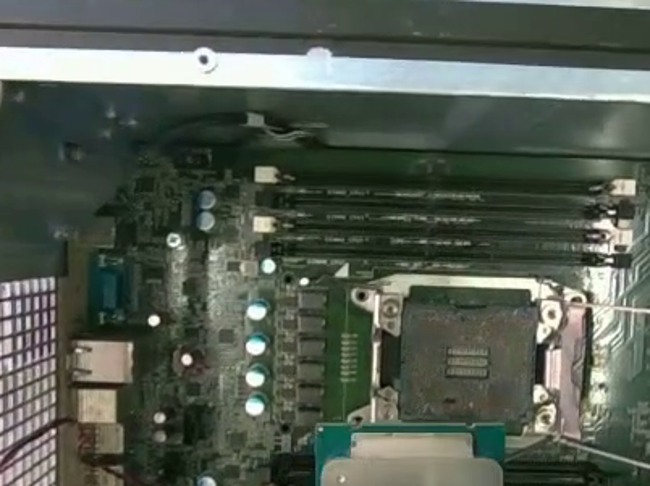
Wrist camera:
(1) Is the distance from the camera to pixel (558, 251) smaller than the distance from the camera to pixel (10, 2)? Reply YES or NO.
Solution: NO.
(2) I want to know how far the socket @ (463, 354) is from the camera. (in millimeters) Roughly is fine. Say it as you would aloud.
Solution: Two hundred seventy-six millimetres.
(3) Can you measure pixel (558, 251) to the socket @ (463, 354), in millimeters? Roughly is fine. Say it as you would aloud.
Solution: Sixty-two millimetres.
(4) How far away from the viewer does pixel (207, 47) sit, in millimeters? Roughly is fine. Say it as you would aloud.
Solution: One hundred thirty-three millimetres.
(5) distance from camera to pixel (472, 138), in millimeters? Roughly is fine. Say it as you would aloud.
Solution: Two hundred fifty-three millimetres.
